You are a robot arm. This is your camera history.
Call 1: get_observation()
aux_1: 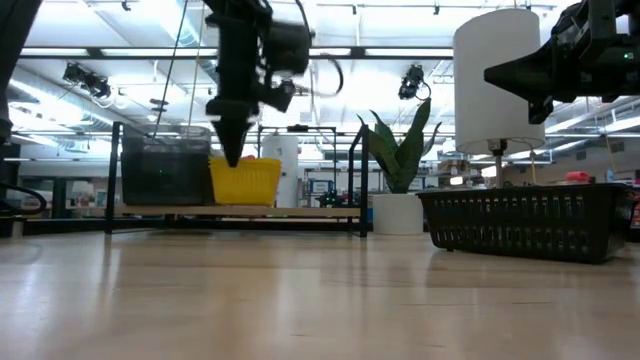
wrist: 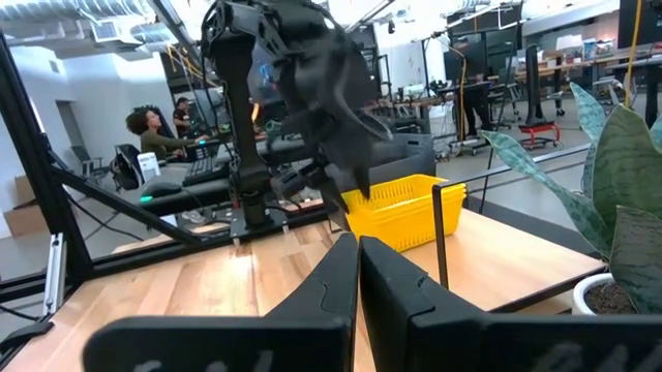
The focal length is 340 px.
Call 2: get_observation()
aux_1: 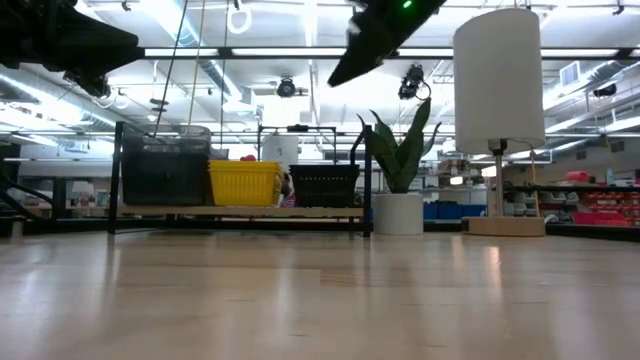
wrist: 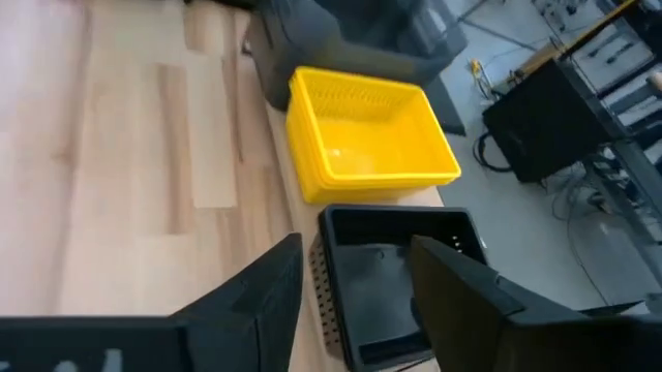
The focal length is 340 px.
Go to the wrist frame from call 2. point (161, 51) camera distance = 38 cm
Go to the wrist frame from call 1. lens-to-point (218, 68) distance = 59 cm
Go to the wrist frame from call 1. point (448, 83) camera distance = 360 cm
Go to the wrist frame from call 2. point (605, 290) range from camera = 194 cm
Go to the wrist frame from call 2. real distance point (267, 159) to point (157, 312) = 18 cm
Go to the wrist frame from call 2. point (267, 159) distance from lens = 38 cm
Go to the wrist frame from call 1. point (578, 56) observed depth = 360 cm
